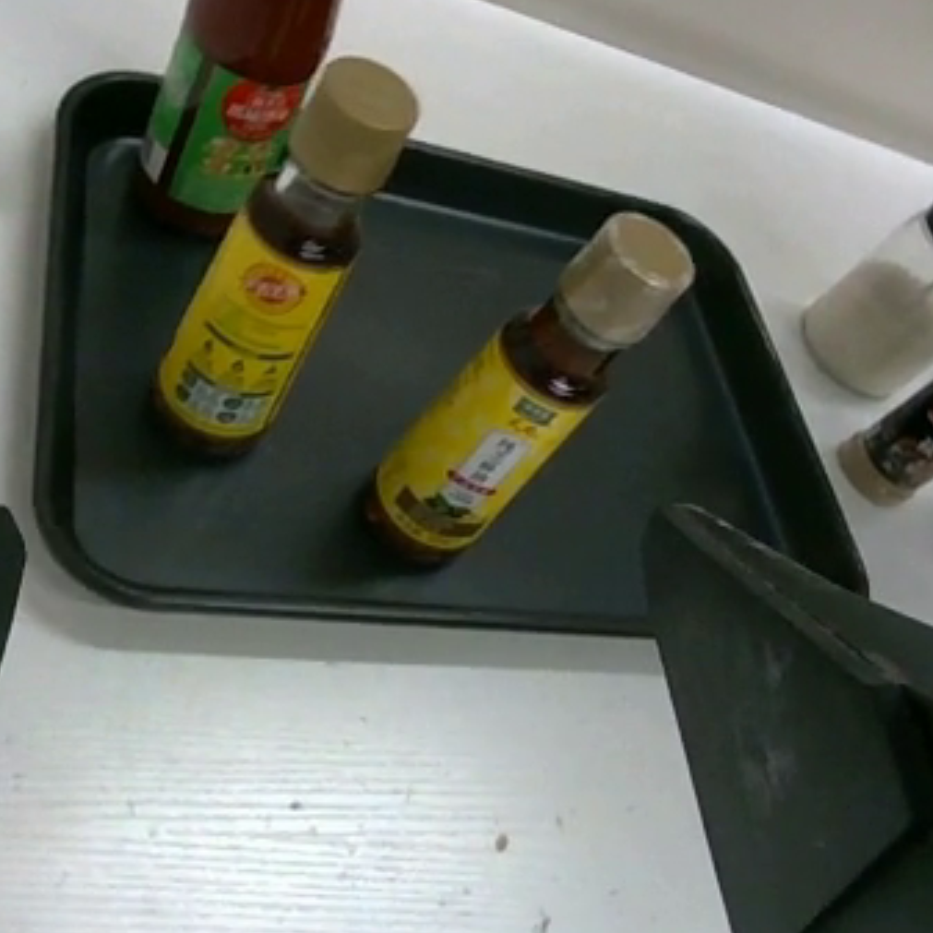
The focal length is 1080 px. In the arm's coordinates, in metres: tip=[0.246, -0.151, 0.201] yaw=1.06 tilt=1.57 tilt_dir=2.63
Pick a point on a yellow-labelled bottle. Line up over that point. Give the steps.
Yellow-labelled bottle: pixel (267, 292)
Spot straight below the gripper: (43, 889)
Offset right in the picture ≈ 0.020 m
Offset up in the picture ≈ 0.146 m
Picture right, in the arm's axes = (cos(yaw), sin(yaw)) = (cos(1.06), sin(1.06)) = (0.489, 0.872)
Picture up, in the arm's axes = (-sin(yaw), cos(yaw)) = (-0.872, 0.489)
Move = offset right * picture right + offset up * picture up = 0.020 * (0.489, 0.872) + 0.146 * (-0.872, 0.489) = (-0.118, 0.089) m
New position = tip + move = (0.246, -0.151) + (-0.118, 0.089) = (0.128, -0.062) m
Distance to move = sqrt((-0.118)^2 + 0.089^2) = 0.148 m
Lined up before moving (within 0.02 m)? 0.148 >= 0.02, so no
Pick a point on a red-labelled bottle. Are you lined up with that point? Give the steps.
Red-labelled bottle: pixel (261, 9)
Spot straight below the gripper: (43, 889)
Offset right in the picture ≈ 0.003 m
Offset up in the picture ≈ 0.250 m
Picture right, in the arm's axes = (cos(yaw), sin(yaw)) = (cos(1.06), sin(1.06)) = (0.489, 0.872)
Picture up, in the arm's axes = (-sin(yaw), cos(yaw)) = (-0.872, 0.489)
Move = offset right * picture right + offset up * picture up = 0.003 * (0.489, 0.872) + 0.250 * (-0.872, 0.489) = (-0.217, 0.125) m
New position = tip + move = (0.246, -0.151) + (-0.217, 0.125) = (0.029, -0.026) m
Distance to move = sqrt((-0.217)^2 + 0.125^2) = 0.250 m
Lined up (within 0.02 m)? 0.250 >= 0.02, so no
